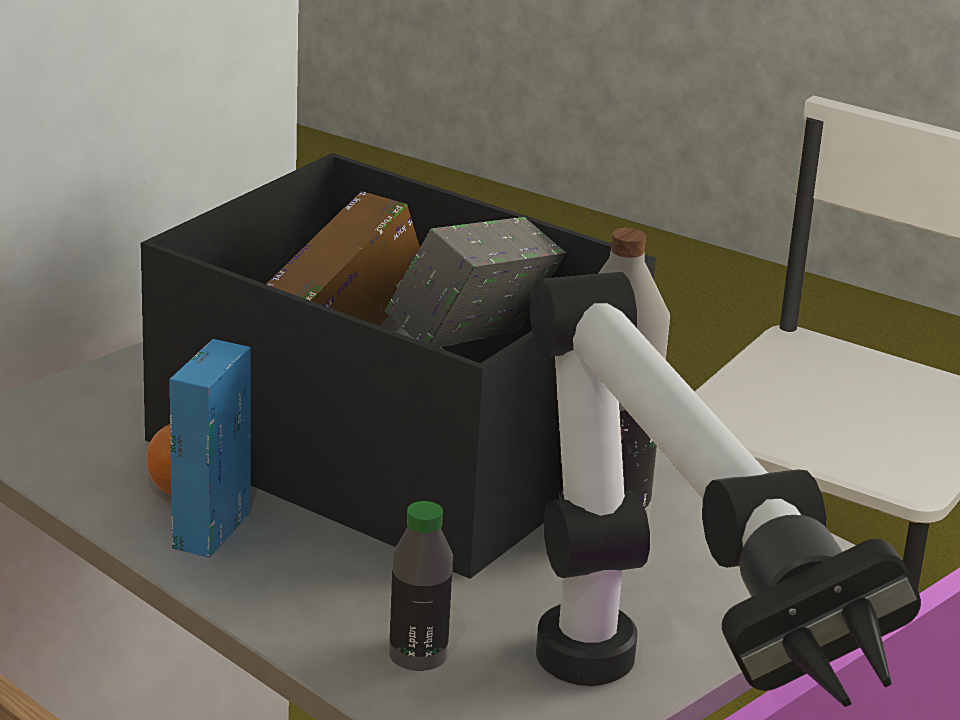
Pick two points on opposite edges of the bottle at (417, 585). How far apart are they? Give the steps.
True size ~ 4.9 cm
Opposite edges: (392, 584), (450, 587)
Apparent size = sqrt((450 - 392)**2 + (587 - 584)**2) = 58 px
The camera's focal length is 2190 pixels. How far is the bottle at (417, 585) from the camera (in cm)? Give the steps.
Distance = focal length * true size / apparent size = 2190 * 4.9 / 58 = 185.0 cm
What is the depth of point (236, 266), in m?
2.24
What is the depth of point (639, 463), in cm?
203.6
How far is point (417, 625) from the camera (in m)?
1.87
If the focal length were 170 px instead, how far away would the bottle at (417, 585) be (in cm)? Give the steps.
Distance = focal length * true size / apparent size = 170 * 4.9 / 58 = 14.4 cm
